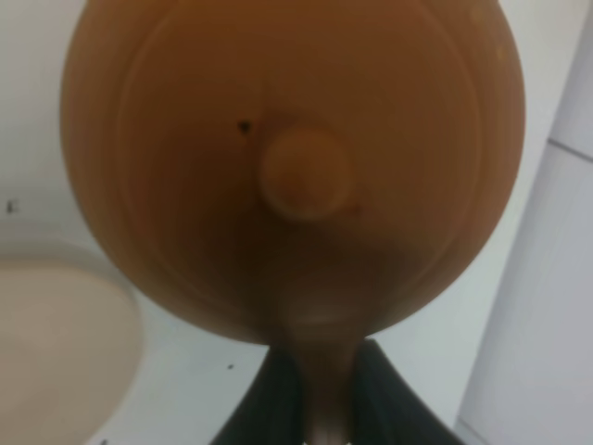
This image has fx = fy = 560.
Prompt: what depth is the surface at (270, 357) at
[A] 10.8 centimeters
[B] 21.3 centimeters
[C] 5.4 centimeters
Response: [A]

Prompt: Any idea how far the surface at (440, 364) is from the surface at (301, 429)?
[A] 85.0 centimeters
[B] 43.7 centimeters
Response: [B]

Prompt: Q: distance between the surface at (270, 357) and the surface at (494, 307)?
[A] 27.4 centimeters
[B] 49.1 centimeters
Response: [B]

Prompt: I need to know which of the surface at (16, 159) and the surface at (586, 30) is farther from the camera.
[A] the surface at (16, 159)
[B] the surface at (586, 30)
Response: [B]

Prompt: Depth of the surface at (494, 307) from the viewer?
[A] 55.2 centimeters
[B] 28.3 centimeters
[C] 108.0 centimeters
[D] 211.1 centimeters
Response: [A]

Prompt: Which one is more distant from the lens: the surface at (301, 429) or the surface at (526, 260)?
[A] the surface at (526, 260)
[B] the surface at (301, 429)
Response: [A]

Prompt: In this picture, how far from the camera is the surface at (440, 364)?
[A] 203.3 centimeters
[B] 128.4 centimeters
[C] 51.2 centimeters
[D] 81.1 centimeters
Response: [C]

